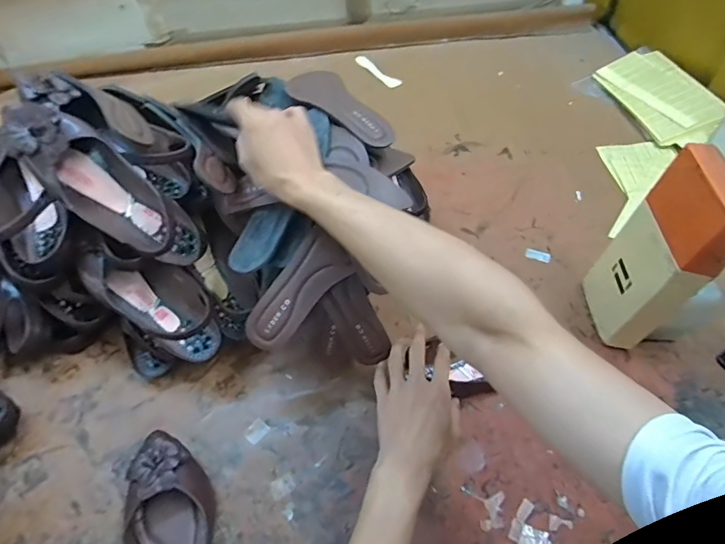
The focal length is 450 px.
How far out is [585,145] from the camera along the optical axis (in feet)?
3.493

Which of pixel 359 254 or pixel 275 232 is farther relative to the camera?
pixel 275 232

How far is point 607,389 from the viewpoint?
0.291 metres

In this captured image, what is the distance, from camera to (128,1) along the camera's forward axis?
1069 mm

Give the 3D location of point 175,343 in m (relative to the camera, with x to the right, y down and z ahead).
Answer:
(-0.240, 0.093, 0.608)

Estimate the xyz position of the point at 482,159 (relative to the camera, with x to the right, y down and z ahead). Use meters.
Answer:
(0.257, -0.240, 0.938)

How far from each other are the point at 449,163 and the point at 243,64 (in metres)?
0.597

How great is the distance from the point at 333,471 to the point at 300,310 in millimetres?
204

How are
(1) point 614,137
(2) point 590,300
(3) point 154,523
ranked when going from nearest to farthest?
(3) point 154,523 < (2) point 590,300 < (1) point 614,137

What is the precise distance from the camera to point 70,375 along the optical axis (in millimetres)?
664

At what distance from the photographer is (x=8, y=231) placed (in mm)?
580

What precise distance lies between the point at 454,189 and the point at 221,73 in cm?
66.7

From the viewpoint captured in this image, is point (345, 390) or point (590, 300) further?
point (590, 300)

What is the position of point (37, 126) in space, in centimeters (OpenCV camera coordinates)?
(-36.2, -16.4, 54.3)

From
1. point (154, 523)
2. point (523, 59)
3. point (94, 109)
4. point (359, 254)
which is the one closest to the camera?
point (359, 254)

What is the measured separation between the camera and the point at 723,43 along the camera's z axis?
0.995m

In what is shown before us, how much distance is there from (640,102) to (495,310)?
39.46 inches

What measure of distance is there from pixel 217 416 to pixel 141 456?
0.323ft

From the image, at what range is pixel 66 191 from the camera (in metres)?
0.573

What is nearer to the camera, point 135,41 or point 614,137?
point 614,137

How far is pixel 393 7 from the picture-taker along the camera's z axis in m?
1.235

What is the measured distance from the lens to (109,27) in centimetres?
112.0

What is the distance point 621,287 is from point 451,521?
0.391m
